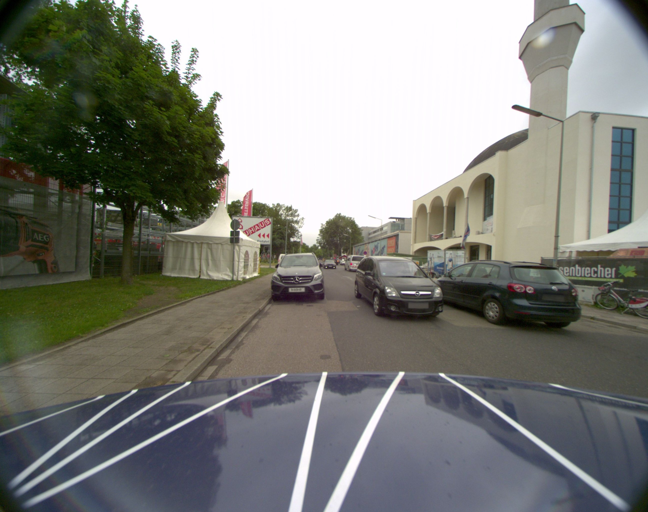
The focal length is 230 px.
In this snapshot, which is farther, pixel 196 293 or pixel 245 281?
pixel 245 281

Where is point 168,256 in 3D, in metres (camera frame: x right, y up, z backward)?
(-8.31, 0.11, -12.08)

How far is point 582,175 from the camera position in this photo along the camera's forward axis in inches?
590

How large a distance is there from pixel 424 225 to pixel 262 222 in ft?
88.1

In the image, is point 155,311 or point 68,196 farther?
point 68,196

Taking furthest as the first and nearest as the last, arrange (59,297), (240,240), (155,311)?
(240,240) → (59,297) → (155,311)

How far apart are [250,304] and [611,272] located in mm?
13667

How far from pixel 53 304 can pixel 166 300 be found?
93.5 inches

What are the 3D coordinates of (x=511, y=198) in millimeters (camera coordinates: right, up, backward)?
(16263, 5239, -19852)

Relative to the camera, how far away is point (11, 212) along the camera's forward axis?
6.74 meters

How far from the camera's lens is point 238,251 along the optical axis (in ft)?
40.1

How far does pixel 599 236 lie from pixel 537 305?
1754 centimetres

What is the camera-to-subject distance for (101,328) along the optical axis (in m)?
4.52

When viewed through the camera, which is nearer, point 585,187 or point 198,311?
point 198,311

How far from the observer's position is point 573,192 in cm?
1511

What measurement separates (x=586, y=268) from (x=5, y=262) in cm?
2046

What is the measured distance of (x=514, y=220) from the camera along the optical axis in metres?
19.5

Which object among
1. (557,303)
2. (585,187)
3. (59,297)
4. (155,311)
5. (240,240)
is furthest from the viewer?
(585,187)

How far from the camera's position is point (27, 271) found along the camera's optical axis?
23.5 ft

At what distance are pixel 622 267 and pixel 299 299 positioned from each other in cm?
1227

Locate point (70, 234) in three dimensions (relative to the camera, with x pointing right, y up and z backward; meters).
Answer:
(-9.37, 0.88, -8.37)

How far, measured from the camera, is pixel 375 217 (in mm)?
37849

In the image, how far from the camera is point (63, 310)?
5.38 m
